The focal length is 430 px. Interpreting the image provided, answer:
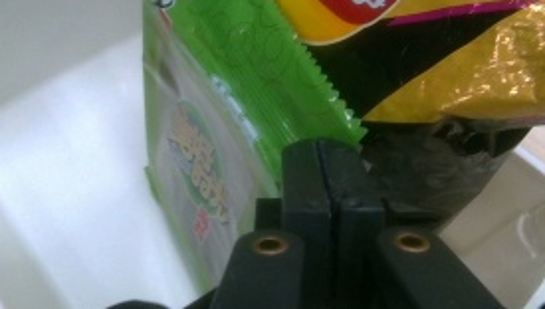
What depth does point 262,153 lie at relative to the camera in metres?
0.105

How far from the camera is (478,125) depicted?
0.103m

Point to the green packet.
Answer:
(205, 107)

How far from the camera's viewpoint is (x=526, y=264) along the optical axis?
179 millimetres

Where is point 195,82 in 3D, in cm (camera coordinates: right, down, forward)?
(-2.4, -2.3, 13.7)

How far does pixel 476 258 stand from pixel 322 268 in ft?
0.575

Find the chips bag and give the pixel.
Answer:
[492,18]

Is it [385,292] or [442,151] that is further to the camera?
[442,151]

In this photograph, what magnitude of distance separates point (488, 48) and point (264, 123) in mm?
55

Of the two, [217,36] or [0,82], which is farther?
[0,82]

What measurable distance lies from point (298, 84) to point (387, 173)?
3.2 cm

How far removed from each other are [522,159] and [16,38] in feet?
0.915

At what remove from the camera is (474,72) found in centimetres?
9.6

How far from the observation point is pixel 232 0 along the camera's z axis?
0.133 m

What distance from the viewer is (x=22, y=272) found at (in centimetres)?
22.0

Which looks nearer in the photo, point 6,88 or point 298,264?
point 298,264

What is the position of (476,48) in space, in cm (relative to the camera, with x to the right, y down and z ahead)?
(4.6, -2.4, 9.6)

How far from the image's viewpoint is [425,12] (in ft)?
0.349

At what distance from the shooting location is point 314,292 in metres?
0.077
